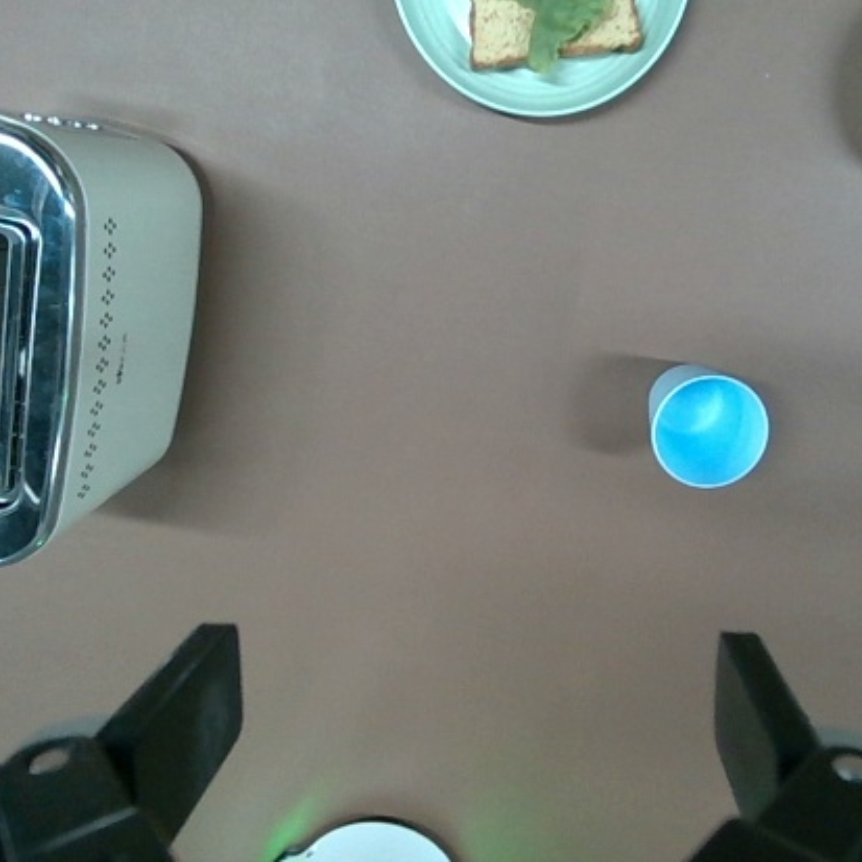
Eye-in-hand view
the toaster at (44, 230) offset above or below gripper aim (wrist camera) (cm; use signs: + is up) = 11.2
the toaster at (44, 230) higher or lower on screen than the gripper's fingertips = higher
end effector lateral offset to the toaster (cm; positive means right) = -24.0
